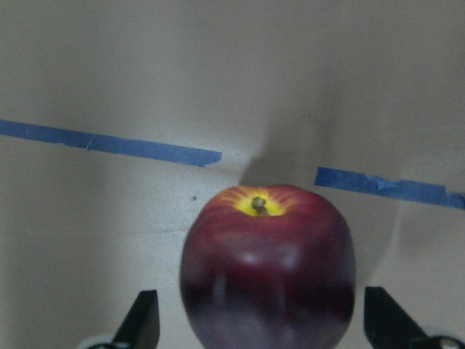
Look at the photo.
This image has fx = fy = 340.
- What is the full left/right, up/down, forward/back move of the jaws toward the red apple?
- To land the fingertips on the red apple, translate the gripper 0.1 cm right, 2.8 cm up and 3.4 cm back.
